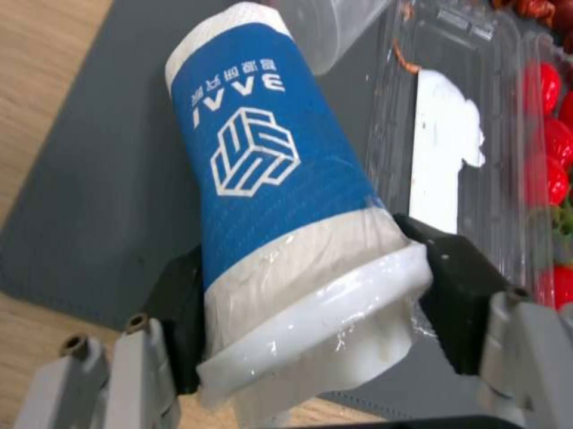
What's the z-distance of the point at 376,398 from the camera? It's roughly 14.6 cm from the lens.
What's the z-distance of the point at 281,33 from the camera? It's roughly 13.7 cm from the lens.
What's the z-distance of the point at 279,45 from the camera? It's roughly 12.9 cm from the lens.
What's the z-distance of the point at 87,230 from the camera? It's roughly 13.1 cm from the lens.
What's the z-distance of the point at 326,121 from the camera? It's roughly 11.6 cm from the lens.
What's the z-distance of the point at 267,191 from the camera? It's roughly 9.9 cm from the lens.
